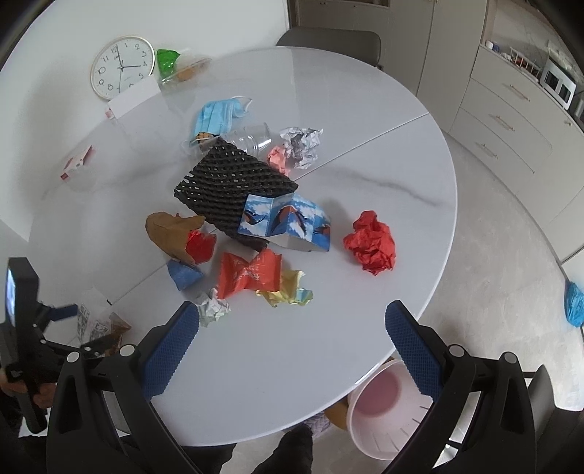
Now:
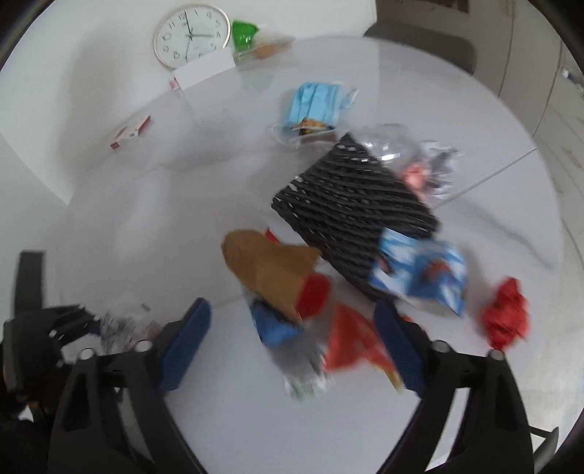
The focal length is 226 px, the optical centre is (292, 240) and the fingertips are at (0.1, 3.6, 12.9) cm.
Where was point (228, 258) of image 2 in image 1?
[149, 232]
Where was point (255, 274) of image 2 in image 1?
[165, 240]
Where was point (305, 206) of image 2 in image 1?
[194, 191]
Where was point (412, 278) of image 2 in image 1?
[269, 223]
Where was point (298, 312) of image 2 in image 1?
[192, 259]
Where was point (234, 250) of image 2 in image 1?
[151, 226]
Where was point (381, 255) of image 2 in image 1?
[246, 212]
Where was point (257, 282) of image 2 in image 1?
[167, 245]
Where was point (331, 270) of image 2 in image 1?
[215, 230]
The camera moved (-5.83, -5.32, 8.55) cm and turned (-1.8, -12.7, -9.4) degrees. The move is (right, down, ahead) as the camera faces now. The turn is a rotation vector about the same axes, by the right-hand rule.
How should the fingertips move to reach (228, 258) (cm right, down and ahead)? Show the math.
Match in image 1: (149, 232)
Lens distortion: too large to triangulate
Estimated depth ≈ 16.7 cm
Right of the camera = (x - centre x) · depth / focal length = (228 - 292) · 16.7 / 226 = -4.7 cm
Down from the camera = (y - centre y) · depth / focal length = (258 - 240) · 16.7 / 226 = 1.3 cm
Offset = (right, down, depth) - fingertips = (-4.7, 1.3, 16.7) - (0.1, 3.6, 12.9) = (-4.8, -2.3, 3.8) cm
If I closed now, would that point be between the fingertips? no
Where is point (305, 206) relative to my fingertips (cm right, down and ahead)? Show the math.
Match in image 1: (194, 191)
Lens distortion: too large to triangulate
Estimated depth ≈ 17.5 cm
Right of the camera = (x - centre x) · depth / focal length = (305 - 292) · 17.5 / 226 = 1.0 cm
Down from the camera = (y - centre y) · depth / focal length = (206 - 240) · 17.5 / 226 = -2.6 cm
Offset = (right, down, depth) - fingertips = (1.0, -2.6, 17.5) - (0.1, 3.6, 12.9) = (0.9, -6.2, 4.6) cm
If I closed now, would that point be between the fingertips? no
